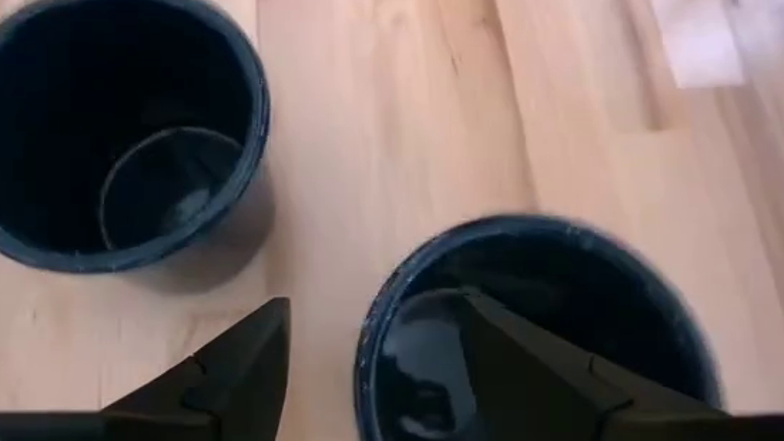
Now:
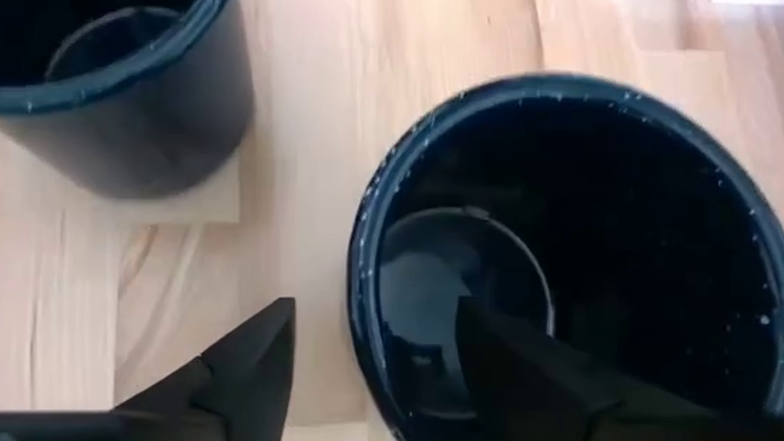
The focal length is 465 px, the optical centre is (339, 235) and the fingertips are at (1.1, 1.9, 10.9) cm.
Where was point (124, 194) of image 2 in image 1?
[170, 292]
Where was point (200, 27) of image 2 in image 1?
[240, 188]
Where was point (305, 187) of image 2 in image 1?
[321, 276]
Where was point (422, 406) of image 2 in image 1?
out of view
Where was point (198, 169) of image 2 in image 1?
[231, 266]
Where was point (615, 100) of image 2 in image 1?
[562, 233]
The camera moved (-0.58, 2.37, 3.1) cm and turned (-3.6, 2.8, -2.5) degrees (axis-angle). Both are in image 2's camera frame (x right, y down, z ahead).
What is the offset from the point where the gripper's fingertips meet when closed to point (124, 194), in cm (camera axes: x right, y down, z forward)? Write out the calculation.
In image 1: (170, 292)
Lens distortion: small
Corrected for the turn = (170, 292) rotated by (3.6, -2.8, 2.5) degrees = (143, 255)
Disparity in y = 255 - 194 = 61 px
Pixels from centre = 255 - 235 = 20 px
Depth = (focal length * move down - pixels from centre * move ahead) / disparity = (465 * 2.37 - 20 * 3.1) / 61 = (1102.05 - 62) / 61 = 1040.05 / 61 = 17.1 cm
Right of the camera = (x - centre x) * depth / focal length = (124 - 339) * 17.1 / 465 = -7.9 cm
Down from the camera = (y - centre y) * depth / focal length = (194 - 235) * 17.1 / 465 = -1.5 cm
From the fingertips = (right, down, depth) - fingertips = (-7.9, -1.5, 17.1) - (1.1, 1.9, 10.9) = (-9.0, -3.4, 6.2) cm
Between the fingers? no
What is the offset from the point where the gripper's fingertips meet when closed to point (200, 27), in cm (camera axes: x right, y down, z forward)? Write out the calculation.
In image 1: (240, 188)
Lens distortion: small
Corrected for the turn = (240, 188) rotated by (3.6, -2.8, 2.5) degrees = (218, 153)
Disparity in y = 153 - 27 = 126 px
Pixels from centre = 153 - 235 = -82 px
Depth = (focal length * move down - pixels from centre * move ahead) / disparity = (465 * 2.37 - (-82) * 3.1) / 126 = (1102.05 - (-254.2)) / 126 = 1356.25 / 126 = 10.8 cm
Right of the camera = (x - centre x) * depth / focal length = (200 - 339) * 10.8 / 465 = -3.2 cm
Down from the camera = (y - centre y) * depth / focal length = (27 - 235) * 10.8 / 465 = -4.8 cm
From the fingertips = (right, down, depth) - fingertips = (-3.2, -4.8, 10.8) - (1.1, 1.9, 10.9) = (-4.3, -6.7, -0.1) cm
Between the fingers? no
